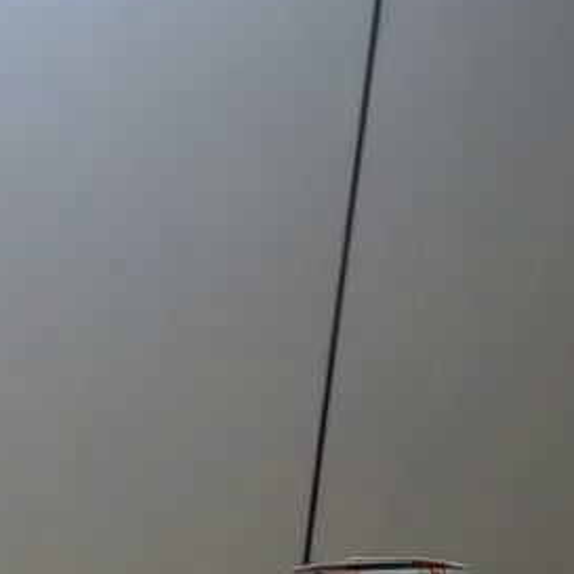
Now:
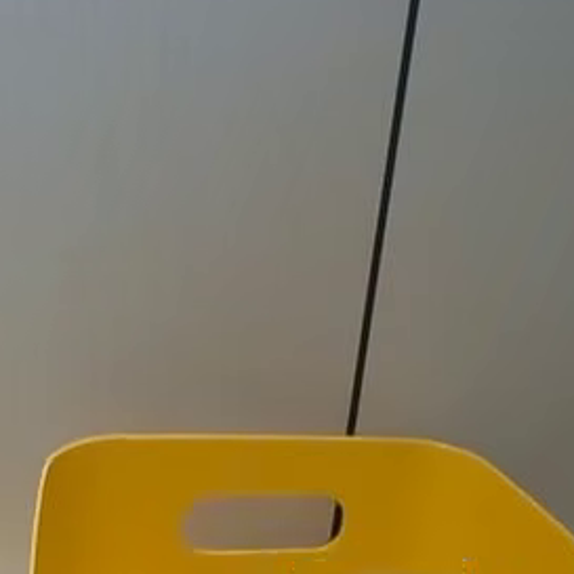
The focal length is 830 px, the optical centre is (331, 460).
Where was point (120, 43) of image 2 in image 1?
[94, 551]
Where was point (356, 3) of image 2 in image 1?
[270, 520]
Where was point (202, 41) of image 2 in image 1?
[155, 548]
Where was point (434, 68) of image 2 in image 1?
[330, 562]
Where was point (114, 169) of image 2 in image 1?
out of view
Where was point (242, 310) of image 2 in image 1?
out of view
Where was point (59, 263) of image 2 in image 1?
out of view
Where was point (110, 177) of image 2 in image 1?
out of view
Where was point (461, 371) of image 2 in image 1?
out of view
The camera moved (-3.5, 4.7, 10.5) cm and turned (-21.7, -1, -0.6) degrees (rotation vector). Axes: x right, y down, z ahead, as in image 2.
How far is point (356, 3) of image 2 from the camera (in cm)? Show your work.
Same point in image 1: (270, 520)
Lens distortion: small
Without the rotation = (270, 520) rotated by (21.7, 1, 0.6) degrees = (283, 197)
Parallax in y = 197 - 3 = 194 px
Pixels from centre = 197 - 460 = -263 px
Depth = (focal length * move down - pixels from centre * move ahead) / parallax = (830 * 4.7 - (-263) * 10.5) / 194 = (3901 - (-2761.5)) / 194 = 6662.5 / 194 = 34.3 cm
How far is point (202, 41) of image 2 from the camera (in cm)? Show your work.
Same point in image 1: (155, 548)
Lens distortion: small
Without the rotation = (155, 548) rotated by (21.7, 1, 0.6) degrees = (165, 226)
Parallax in y = 226 - 41 = 185 px
Pixels from centre = 226 - 460 = -234 px
Depth = (focal length * move down - pixels from centre * move ahead) / parallax = (830 * 4.7 - (-234) * 10.5) / 185 = (3901 - (-2457)) / 185 = 6358 / 185 = 34.4 cm
